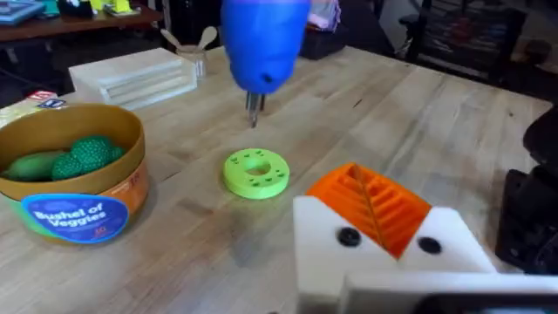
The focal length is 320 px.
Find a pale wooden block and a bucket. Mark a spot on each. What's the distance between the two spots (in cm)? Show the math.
Pale wooden block: at (135, 77), depth ≈ 54.5 cm
Bucket: at (74, 175), depth ≈ 27.5 cm
Difference across the image ≈ 17.0 cm
Depth difference = 54.5 - 27.5 = 27.0 cm
Distance = √(difference across the image² + depth difference²) = √(17.0² + 27.0²) = 31.9 cm
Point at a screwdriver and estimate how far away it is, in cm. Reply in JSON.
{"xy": [262, 44], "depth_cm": 15.6}
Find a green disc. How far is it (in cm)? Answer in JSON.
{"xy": [255, 171], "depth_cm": 43.3}
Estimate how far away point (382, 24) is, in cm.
210.5
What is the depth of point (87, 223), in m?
0.295
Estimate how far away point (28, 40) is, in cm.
112.8
